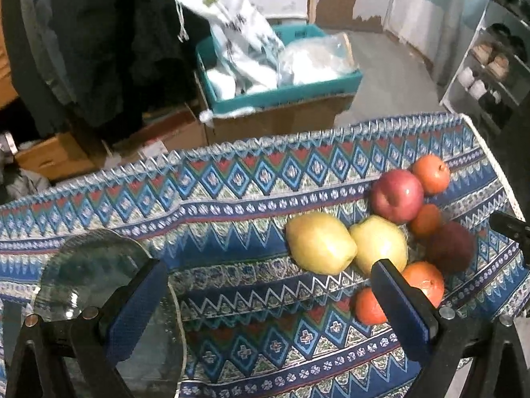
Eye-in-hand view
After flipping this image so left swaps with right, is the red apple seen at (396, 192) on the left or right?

Left.

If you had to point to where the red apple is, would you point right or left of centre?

Right.

